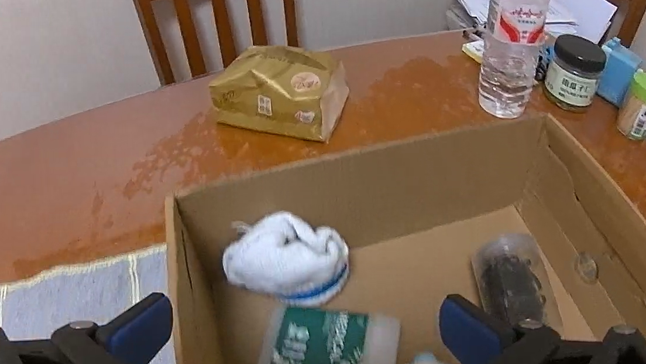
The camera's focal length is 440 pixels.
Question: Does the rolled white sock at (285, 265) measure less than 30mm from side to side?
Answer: No

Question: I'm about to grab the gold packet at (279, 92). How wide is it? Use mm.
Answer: About 96mm

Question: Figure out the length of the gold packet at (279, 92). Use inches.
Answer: About 5.8in

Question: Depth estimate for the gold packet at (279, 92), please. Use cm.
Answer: About 42.8cm

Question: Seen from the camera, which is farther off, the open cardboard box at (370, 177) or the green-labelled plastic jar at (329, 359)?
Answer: The open cardboard box

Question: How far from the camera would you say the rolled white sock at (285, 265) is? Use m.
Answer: About 0.276m

